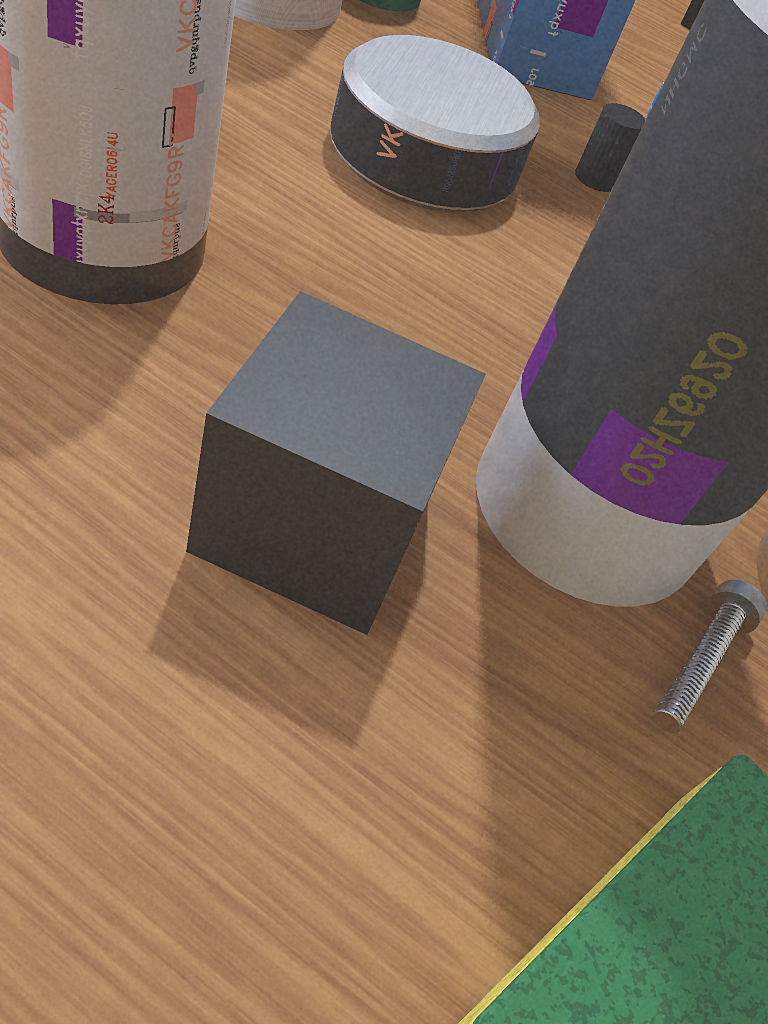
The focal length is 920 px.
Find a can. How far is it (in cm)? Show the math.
Location: (432, 123)
Edges: (337, 92), (527, 156)
Size in the image = sqrt((527 - 337)^2 + (156 - 92)^2) = 200 px
Real size: about 8.2 cm
Depth = focal length * real size / size in the image = 920 * 8.2 / 200 = 37.7 cm
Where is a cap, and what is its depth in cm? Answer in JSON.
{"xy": [609, 146], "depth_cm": 41.3}
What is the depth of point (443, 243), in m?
0.370
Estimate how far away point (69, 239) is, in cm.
28.0
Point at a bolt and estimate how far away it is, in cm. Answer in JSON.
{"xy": [727, 621], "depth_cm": 26.6}
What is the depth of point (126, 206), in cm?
27.4
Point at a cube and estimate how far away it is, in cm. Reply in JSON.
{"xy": [326, 458], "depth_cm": 20.8}
